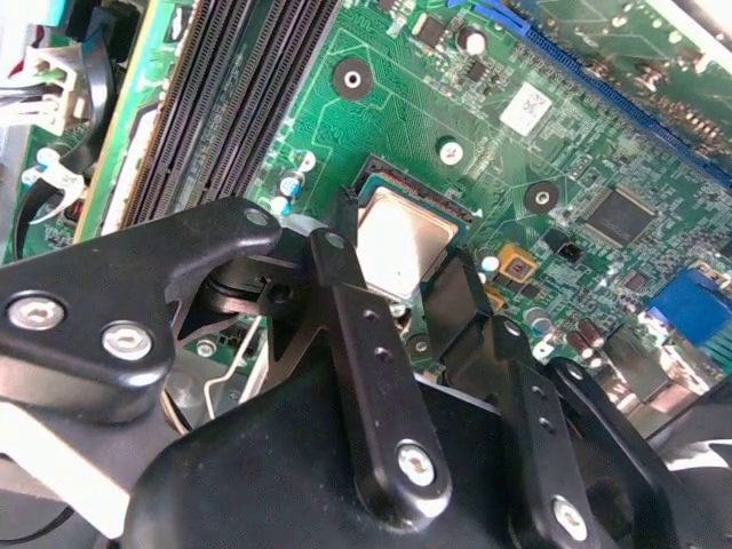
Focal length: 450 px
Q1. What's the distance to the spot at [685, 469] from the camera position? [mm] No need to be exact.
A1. 146 mm

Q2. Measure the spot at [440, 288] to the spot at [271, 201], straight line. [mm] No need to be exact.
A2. 62 mm

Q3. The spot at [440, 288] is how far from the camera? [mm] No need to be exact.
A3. 148 mm

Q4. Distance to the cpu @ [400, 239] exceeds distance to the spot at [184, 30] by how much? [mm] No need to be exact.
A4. 32 mm

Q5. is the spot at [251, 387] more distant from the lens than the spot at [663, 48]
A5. yes

